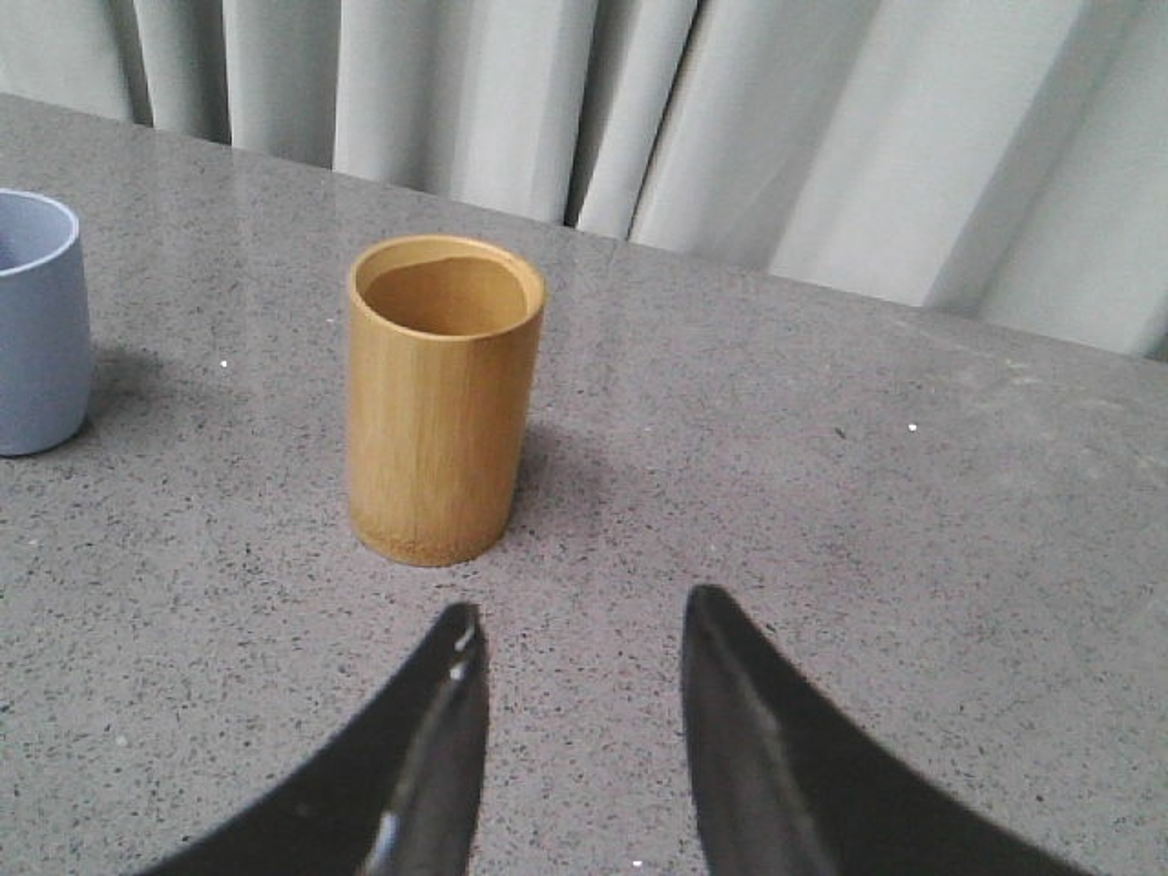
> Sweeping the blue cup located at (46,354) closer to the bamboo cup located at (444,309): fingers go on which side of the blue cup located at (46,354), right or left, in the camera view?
Left.
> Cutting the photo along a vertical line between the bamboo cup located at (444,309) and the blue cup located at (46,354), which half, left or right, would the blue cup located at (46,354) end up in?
Left.
